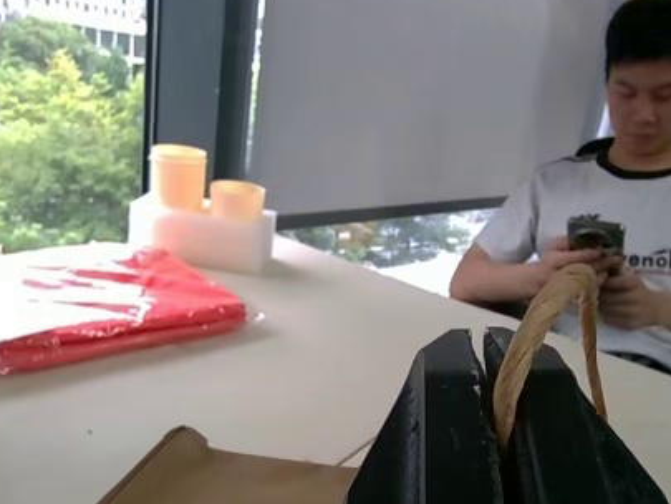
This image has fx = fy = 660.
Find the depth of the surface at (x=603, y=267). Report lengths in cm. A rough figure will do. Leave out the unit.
84
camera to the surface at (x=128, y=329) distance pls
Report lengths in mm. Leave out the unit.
519
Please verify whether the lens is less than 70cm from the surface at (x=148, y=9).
nope
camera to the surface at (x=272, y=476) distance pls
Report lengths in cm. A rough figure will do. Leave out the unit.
36
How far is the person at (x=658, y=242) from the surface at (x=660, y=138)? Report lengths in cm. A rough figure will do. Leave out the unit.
16
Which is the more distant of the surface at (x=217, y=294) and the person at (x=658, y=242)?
person at (x=658, y=242)
